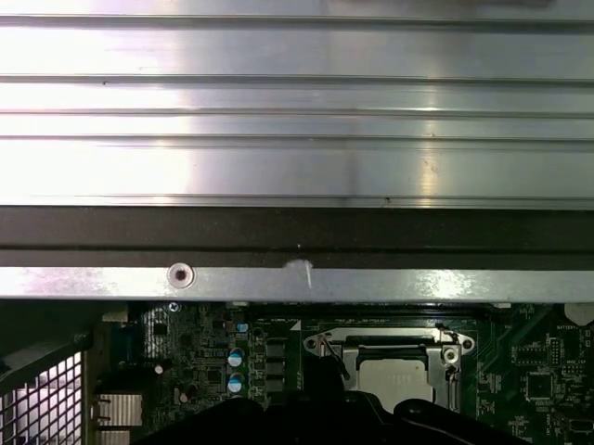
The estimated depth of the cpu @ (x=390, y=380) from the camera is 21.2 cm.
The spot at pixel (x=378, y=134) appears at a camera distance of 24.4 cm.
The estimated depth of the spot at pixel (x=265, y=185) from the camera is 24.4 cm.
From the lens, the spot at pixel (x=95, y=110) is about 24.2 cm away.
